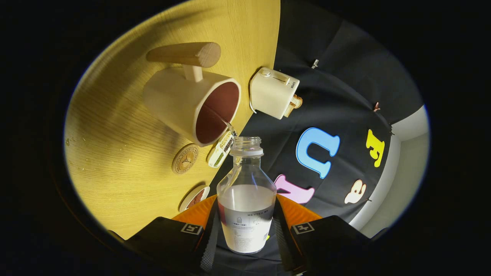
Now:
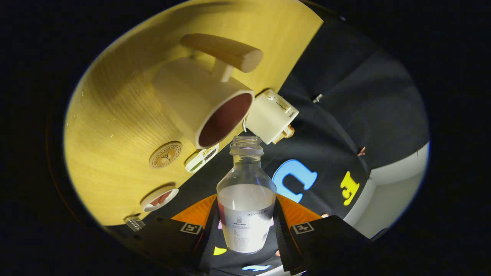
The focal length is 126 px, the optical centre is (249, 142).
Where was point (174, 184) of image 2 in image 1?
[204, 182]
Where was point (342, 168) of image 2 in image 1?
[363, 126]
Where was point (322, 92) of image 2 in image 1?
[317, 57]
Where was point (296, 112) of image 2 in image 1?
[297, 81]
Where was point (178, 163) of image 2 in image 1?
[200, 162]
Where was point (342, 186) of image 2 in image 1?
[368, 146]
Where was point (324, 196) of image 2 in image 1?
[353, 160]
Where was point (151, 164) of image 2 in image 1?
[175, 171]
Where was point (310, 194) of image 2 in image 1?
[338, 160]
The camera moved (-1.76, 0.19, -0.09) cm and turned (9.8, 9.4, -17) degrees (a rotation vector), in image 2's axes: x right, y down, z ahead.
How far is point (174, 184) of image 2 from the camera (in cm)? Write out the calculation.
Match in image 1: (204, 182)
Lens distortion: too large to triangulate
Depth ≈ 35.5 cm
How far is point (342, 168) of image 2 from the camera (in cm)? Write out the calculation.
Match in image 1: (363, 126)
Lens distortion: too large to triangulate
Depth ≈ 88.9 cm
